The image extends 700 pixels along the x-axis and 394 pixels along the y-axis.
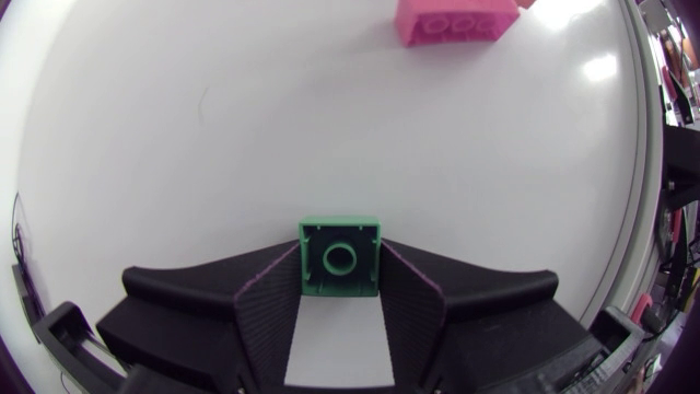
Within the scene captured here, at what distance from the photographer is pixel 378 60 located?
0.116 meters

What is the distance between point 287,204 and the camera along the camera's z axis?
0.118 metres

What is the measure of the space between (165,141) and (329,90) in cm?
10.5

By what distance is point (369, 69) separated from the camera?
117mm

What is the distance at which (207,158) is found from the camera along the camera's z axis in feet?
0.402

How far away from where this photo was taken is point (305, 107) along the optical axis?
119 millimetres

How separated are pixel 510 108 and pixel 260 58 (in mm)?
141

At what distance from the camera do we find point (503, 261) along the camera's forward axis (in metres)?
0.109

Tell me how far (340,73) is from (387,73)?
0.024 metres

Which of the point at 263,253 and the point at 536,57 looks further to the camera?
the point at 536,57

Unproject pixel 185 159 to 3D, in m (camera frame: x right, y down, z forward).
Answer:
(-0.088, -0.011, 0.124)

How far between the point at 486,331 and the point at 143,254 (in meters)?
0.187

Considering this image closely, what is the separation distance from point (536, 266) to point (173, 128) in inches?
9.24

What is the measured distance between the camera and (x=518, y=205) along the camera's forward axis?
0.357 feet

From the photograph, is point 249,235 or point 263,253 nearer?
point 263,253

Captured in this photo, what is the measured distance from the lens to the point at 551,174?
0.107 m

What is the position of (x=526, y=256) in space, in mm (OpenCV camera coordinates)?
(108, 45, 107)

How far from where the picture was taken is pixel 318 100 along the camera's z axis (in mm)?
118

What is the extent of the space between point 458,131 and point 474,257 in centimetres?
6.5

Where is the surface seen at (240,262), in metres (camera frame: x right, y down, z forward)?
(-0.028, 0.024, 0.065)

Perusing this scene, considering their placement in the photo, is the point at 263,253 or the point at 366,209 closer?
the point at 263,253
